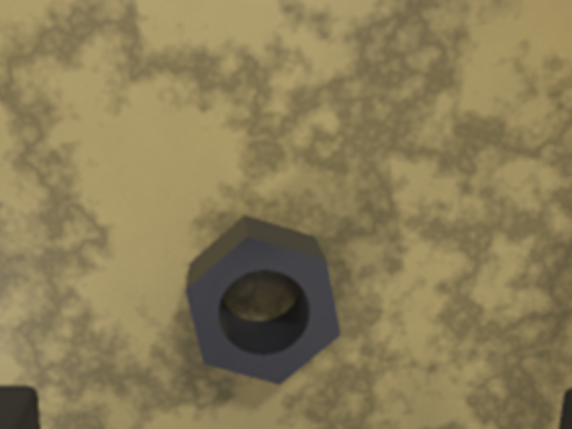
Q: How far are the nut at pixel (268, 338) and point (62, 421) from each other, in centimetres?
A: 6 cm
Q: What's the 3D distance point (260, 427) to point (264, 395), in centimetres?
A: 1 cm
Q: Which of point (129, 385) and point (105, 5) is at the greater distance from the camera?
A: point (129, 385)
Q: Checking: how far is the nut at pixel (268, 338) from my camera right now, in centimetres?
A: 15 cm
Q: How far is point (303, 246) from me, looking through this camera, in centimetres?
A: 14 cm
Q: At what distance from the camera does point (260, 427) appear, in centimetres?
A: 16 cm
